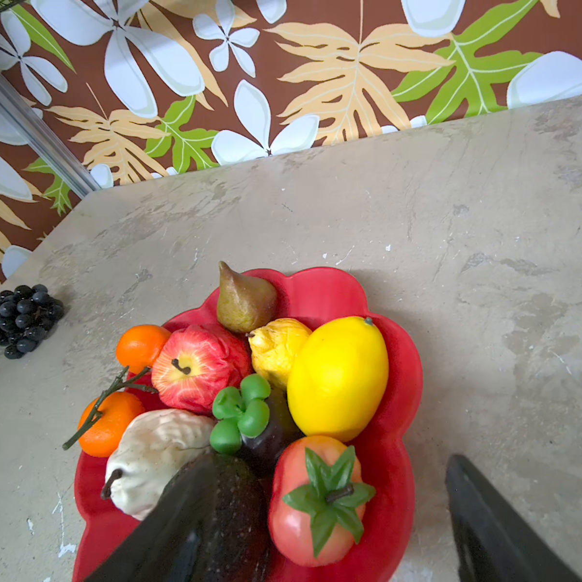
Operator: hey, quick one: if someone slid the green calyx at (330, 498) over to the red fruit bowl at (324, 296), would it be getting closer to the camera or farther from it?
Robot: Farther
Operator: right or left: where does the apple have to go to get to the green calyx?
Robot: Right
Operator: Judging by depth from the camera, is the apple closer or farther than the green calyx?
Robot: Farther
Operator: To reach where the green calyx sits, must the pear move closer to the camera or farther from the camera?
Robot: Closer
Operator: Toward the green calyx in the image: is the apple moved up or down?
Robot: Down
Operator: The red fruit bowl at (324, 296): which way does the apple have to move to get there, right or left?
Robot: Right
